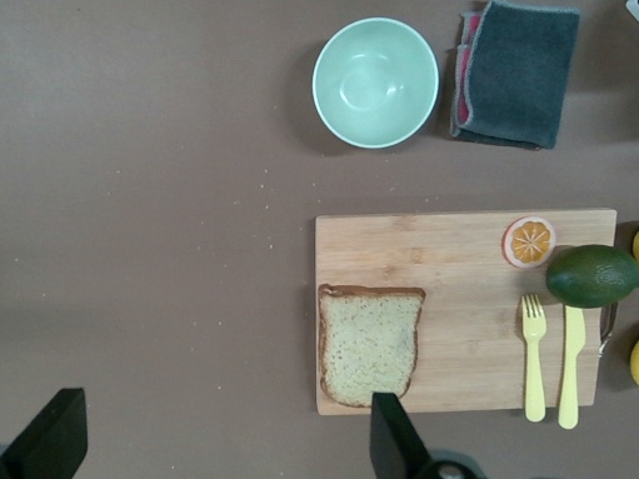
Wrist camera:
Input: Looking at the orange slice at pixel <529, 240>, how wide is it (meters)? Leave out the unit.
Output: 0.057
